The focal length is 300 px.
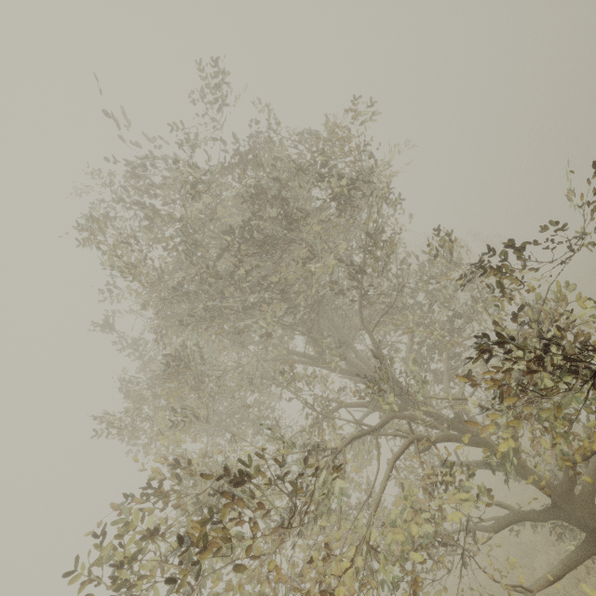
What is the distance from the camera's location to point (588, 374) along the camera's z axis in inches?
140

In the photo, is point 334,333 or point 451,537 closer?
point 451,537

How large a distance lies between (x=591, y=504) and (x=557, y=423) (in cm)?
361

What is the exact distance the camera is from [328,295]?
28.4 feet

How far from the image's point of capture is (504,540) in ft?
43.5

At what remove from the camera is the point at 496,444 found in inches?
176

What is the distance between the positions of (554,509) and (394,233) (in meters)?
6.09

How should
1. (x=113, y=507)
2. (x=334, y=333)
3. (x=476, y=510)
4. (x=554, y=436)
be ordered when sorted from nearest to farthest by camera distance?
(x=113, y=507) < (x=554, y=436) < (x=334, y=333) < (x=476, y=510)

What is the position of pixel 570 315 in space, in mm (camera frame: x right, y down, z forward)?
(3178, 201, 3477)

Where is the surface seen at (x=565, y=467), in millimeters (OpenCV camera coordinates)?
(4738, 3008, 5273)

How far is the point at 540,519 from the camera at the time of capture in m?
5.64

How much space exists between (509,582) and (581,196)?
49.4 feet

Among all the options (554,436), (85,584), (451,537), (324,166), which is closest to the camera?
(85,584)

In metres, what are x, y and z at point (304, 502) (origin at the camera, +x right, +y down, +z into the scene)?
(0.09, 2.89, 4.21)

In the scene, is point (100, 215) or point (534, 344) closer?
point (534, 344)

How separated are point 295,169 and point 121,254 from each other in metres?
3.16

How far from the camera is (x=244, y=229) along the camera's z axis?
5.62 meters

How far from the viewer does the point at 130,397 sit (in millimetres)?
8477

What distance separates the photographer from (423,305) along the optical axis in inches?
345

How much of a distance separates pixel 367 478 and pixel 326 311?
4.46m

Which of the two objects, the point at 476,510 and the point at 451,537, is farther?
the point at 476,510

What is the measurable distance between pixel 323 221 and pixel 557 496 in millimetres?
6802

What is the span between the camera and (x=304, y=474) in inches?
103
